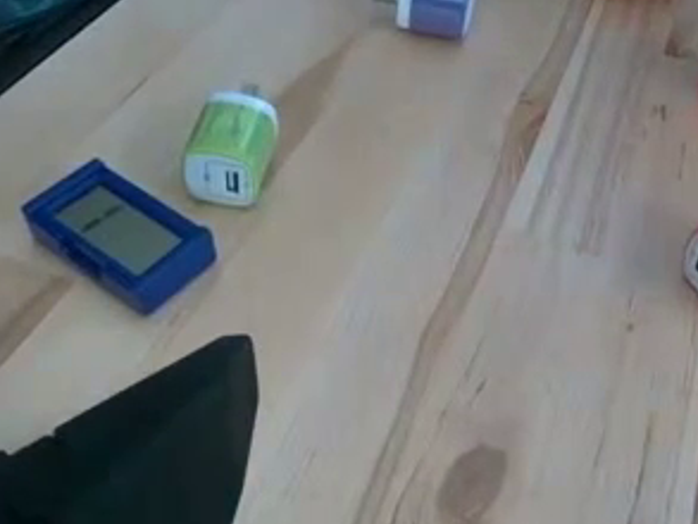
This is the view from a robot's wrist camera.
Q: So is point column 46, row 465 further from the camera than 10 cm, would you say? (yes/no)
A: no
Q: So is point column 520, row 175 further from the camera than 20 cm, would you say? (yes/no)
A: yes
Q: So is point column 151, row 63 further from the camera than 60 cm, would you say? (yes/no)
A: no
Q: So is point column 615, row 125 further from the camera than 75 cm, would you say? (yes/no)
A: no
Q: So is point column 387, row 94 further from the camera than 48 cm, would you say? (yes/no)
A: no
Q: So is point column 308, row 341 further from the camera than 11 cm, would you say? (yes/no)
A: yes
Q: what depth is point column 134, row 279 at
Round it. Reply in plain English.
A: 27 cm or so.
